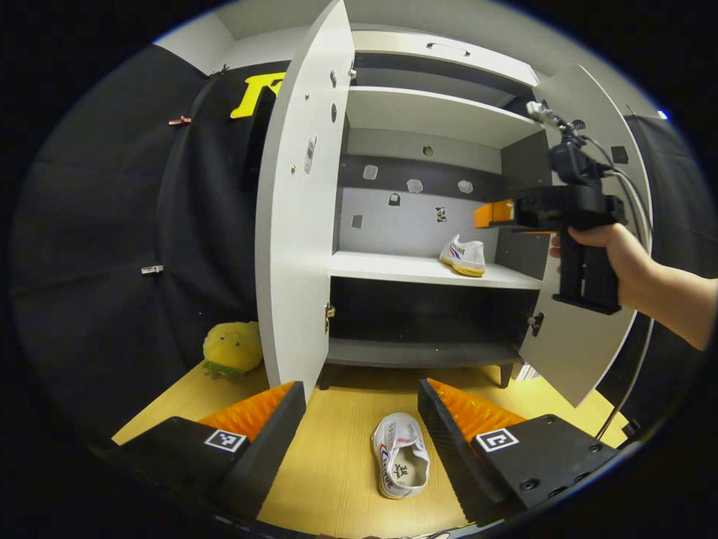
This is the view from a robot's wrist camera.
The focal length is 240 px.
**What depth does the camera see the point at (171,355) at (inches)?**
roughly 28.7 in

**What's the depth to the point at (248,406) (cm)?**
roughly 10.0 cm

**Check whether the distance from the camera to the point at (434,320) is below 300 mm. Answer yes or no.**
no

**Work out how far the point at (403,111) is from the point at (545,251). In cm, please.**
roughly 50.5 cm

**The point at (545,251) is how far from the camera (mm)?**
roughly 399 mm

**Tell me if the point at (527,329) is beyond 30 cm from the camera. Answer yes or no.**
yes

